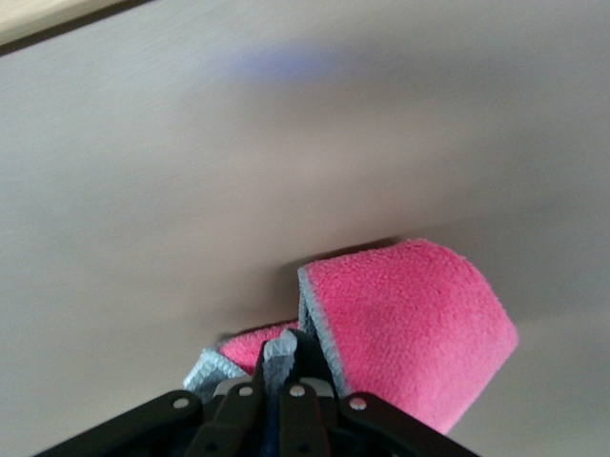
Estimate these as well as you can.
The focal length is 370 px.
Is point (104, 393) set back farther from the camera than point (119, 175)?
yes
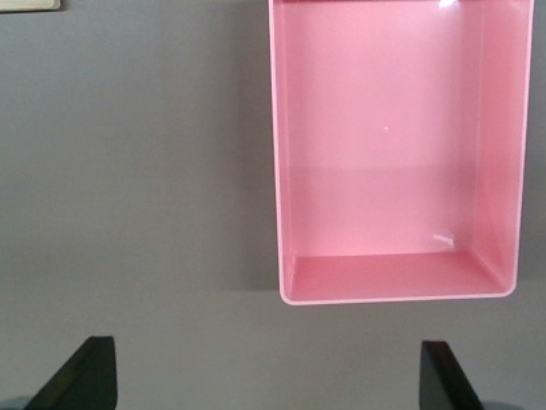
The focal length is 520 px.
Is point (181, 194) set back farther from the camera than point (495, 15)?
yes
